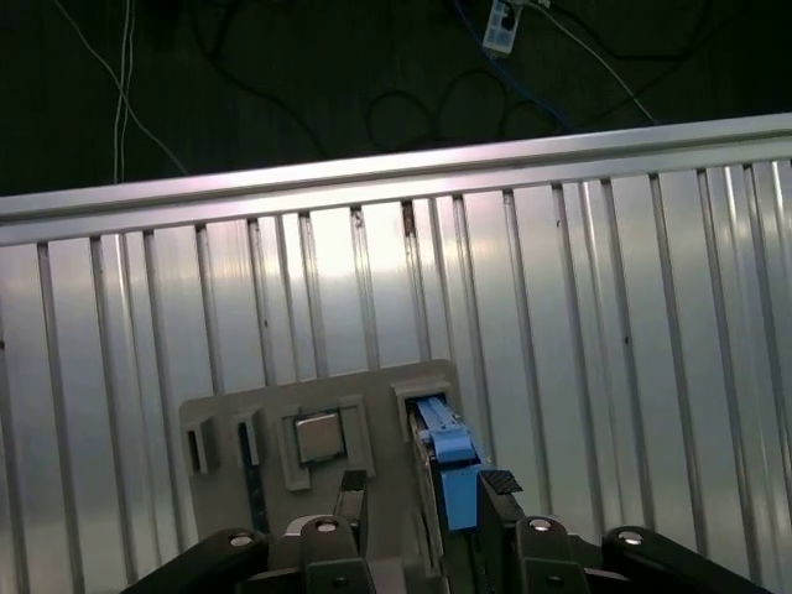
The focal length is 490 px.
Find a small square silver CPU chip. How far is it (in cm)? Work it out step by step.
Location: (319, 433)
Opposite edges: (315, 415), (323, 459)
Size in the image = √((323 - 315)² + (459 - 415)²) = 45 px
Actual size ≈ 3.2 cm
Distance = focal length × actual size / size in the image = 490 × 3.2 / 45 = 34.8 cm
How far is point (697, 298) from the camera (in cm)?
39.0
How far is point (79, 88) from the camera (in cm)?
120.0
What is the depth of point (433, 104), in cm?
122.9
